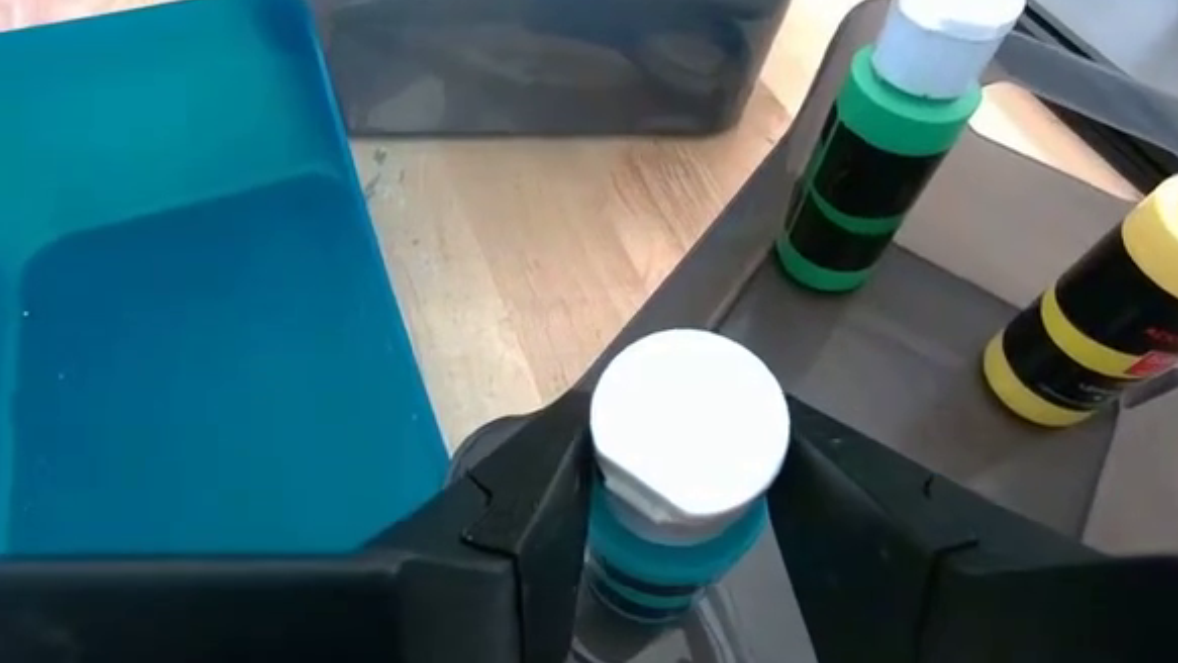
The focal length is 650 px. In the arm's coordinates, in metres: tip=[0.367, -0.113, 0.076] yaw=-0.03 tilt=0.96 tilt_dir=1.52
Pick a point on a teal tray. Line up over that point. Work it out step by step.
Teal tray: at (194, 411)
Where the gripper would land: (672, 415)
Error right in the image: about -0.124 m
Error up in the image: about 0.030 m
Image right, in the arm's axes = (cos(yaw), sin(yaw)) = (cos(-0.03), sin(-0.03)) = (1.000, -0.030)
Image up, in the arm's axes = (-sin(yaw), cos(yaw)) = (0.030, 1.000)
Move = error right * image right + error up * image up = -0.124 * (1.000, -0.030) + 0.030 * (0.030, 1.000) = (-0.123, 0.034) m
Target = tip + move = (0.367, -0.113) + (-0.123, 0.034) = (0.244, -0.079) m
Distance to move = sqrt((-0.123)^2 + 0.034^2) = 0.128 m
Lined up before moving (within 0.02 m)? 0.128 >= 0.02, so no
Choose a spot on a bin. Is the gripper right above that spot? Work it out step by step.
Bin: at (500, 37)
Where the gripper would land: (672, 415)
Error right in the image: about -0.048 m
Error up in the image: about 0.161 m
Image right, in the arm's axes = (cos(yaw), sin(yaw)) = (cos(-0.03), sin(-0.03)) = (1.000, -0.030)
Image up, in the arm's axes = (-sin(yaw), cos(yaw)) = (0.030, 1.000)
Move = error right * image right + error up * image up = -0.048 * (1.000, -0.030) + 0.161 * (0.030, 1.000) = (-0.043, 0.162) m
Target = tip + move = (0.367, -0.113) + (-0.043, 0.162) = (0.324, 0.049) m
Distance to move = sqrt((-0.043)^2 + 0.162^2) = 0.168 m
Lined up (within 0.02 m)? 0.168 >= 0.02, so no
